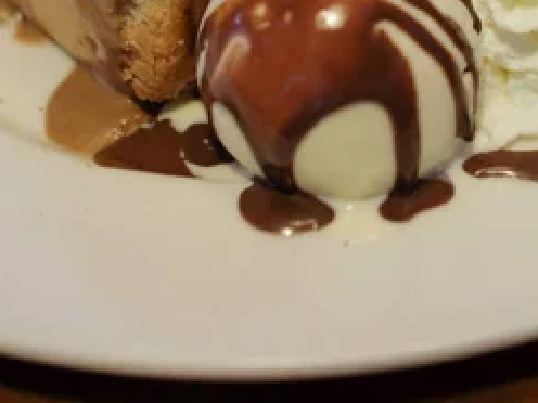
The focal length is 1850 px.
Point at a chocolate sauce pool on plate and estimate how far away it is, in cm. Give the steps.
Position in the image: (163, 150)
Edge pixels: (94, 157), (224, 150)
Span in the image = √((224 − 94)² + (157 − 150)²) = 130 px
True span ≈ 2.6 cm
Distance from the camera = focal length × true span ÷ span in the image = 1850 × 2.6 ÷ 130 = 37.0 cm
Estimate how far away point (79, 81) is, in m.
0.384
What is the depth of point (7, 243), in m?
0.333
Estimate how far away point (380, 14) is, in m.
0.340
